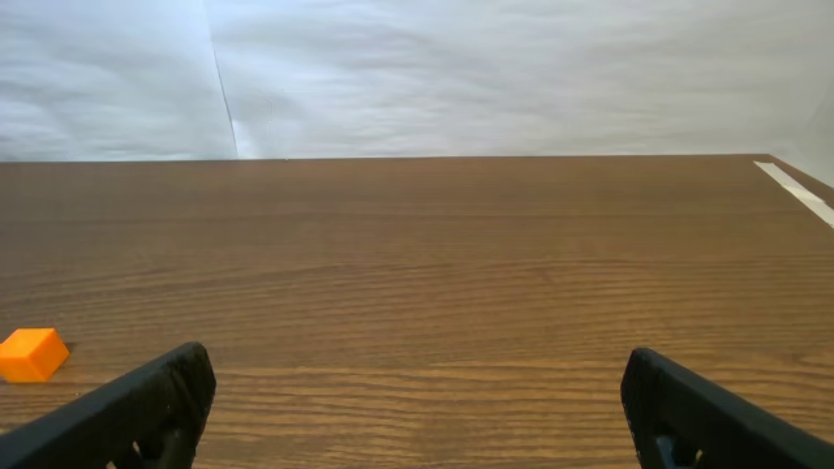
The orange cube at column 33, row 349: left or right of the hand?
left

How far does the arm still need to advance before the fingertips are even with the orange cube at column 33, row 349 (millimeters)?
143

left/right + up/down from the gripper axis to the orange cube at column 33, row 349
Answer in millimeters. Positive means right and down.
(-266, 131)

